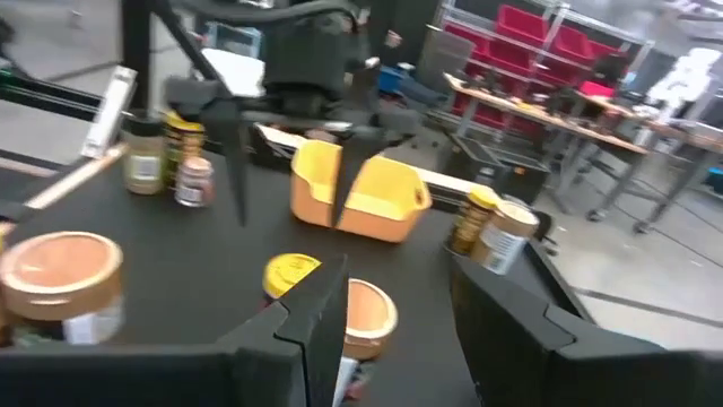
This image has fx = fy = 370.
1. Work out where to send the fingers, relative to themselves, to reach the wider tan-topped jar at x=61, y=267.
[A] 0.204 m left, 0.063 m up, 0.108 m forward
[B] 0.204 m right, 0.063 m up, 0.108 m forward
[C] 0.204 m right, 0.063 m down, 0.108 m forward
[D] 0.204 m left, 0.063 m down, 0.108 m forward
D
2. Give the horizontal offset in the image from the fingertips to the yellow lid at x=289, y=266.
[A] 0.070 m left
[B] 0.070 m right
A
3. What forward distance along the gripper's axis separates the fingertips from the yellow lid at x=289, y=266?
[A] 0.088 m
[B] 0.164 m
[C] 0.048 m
B
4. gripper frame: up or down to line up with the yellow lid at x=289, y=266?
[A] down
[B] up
A
